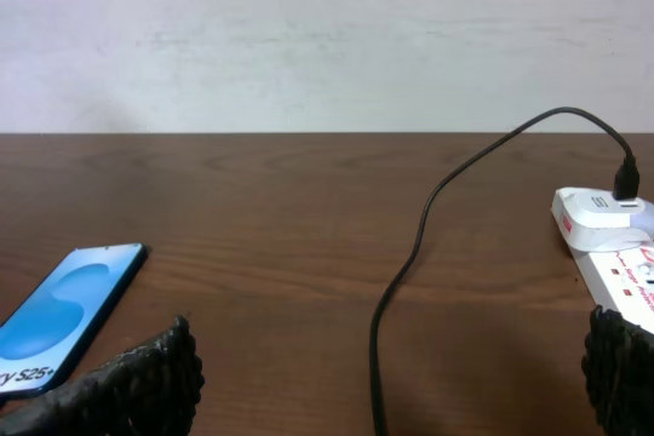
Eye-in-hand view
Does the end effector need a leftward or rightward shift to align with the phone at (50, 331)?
Left.
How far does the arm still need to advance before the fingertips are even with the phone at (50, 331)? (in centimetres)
16.0 centimetres.
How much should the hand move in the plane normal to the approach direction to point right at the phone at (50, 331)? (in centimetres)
25.5 centimetres left / 13.2 centimetres down.
